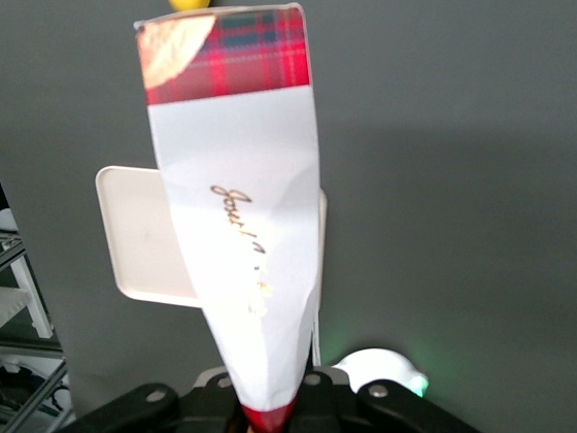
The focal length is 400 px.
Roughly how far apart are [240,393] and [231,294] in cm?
2.7

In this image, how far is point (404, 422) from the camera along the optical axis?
9.4 centimetres

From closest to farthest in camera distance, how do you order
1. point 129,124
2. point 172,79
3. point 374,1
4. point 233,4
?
point 172,79 → point 374,1 → point 233,4 → point 129,124

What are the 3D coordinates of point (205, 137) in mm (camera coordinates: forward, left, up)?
(98, 20, 19)

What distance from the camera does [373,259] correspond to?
64.1 centimetres

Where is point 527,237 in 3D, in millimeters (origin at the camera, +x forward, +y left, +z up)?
(579, -356, -31)

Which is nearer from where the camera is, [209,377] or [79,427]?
[79,427]

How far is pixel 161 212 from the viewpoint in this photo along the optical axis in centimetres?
67.6

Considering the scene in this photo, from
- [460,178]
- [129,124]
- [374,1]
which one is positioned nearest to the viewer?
[374,1]

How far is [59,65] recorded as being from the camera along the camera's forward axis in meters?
0.61

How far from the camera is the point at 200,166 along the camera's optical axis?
99 millimetres

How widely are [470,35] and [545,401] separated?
633mm

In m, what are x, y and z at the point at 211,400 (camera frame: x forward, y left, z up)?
(0.109, 0.021, -0.050)

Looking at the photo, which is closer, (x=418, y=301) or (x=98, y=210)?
(x=418, y=301)

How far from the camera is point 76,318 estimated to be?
0.82 metres

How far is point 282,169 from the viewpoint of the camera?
10.2 cm

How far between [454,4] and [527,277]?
1.350ft

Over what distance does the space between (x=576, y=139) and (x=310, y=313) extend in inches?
22.46

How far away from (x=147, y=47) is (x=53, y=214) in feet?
2.44

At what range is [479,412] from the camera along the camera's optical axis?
2.389ft

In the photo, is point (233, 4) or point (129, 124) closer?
point (233, 4)

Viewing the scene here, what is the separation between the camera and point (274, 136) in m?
0.10
